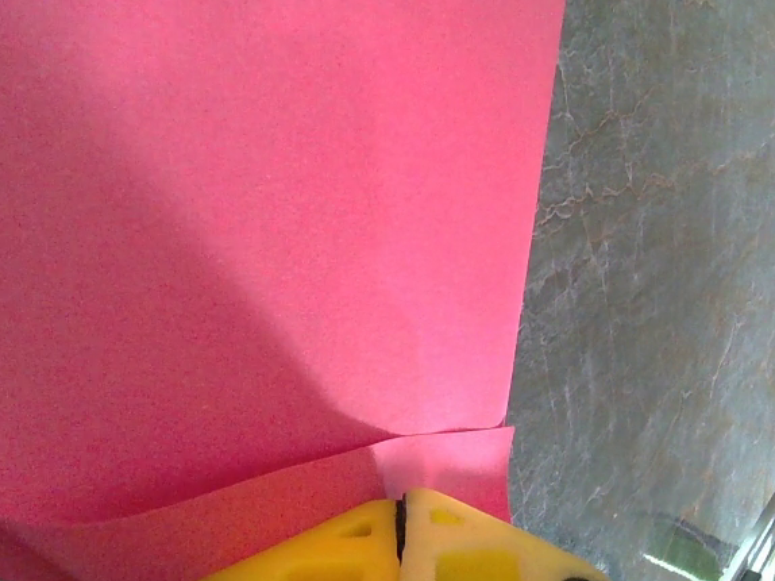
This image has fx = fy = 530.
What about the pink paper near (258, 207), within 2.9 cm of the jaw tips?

nope

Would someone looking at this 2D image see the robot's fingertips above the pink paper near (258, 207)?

nope

